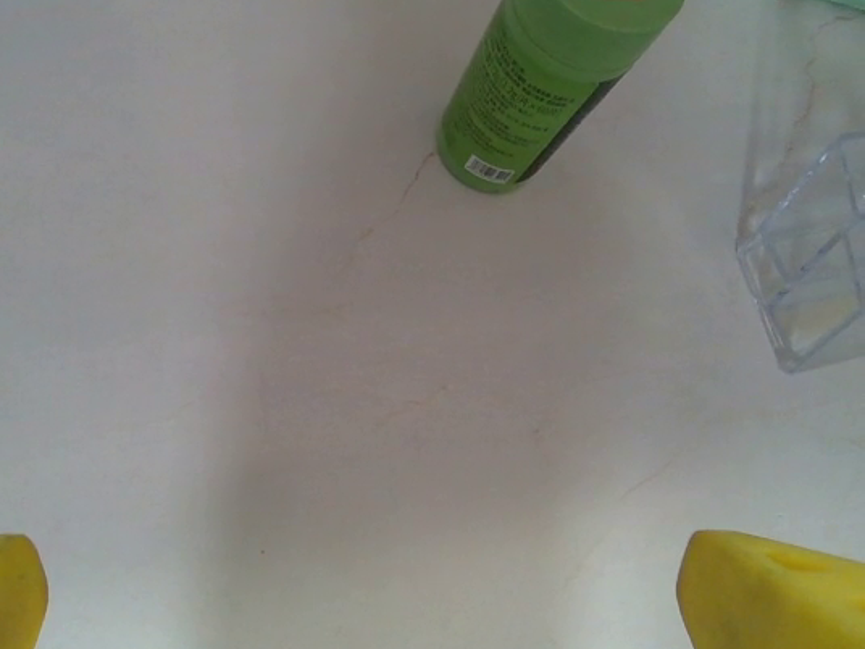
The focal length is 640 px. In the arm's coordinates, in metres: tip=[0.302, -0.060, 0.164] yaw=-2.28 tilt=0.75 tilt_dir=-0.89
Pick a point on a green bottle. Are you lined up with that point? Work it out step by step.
Green bottle: pixel (586, 7)
Going straight down, the gripper lands at: (294, 539)
Gap right in the image ~ 0.074 m
Gap up in the image ~ 0.148 m
Image right, in the arm's axes = (cos(yaw), sin(yaw)) = (cos(-2.28), sin(-2.28)) = (-0.651, -0.759)
Image up, in the arm's axes = (-sin(yaw), cos(yaw)) = (0.759, -0.651)
Move = gap right * image right + gap up * image up = 0.074 * (-0.651, -0.759) + 0.148 * (0.759, -0.651) = (0.064, -0.153) m
New position = tip + move = (0.302, -0.060) + (0.064, -0.153) = (0.366, -0.213) m
Distance to move = sqrt(0.064**2 + (-0.153)**2) = 0.166 m
Lined up (within 0.02 m)? 0.166 >= 0.02, so no
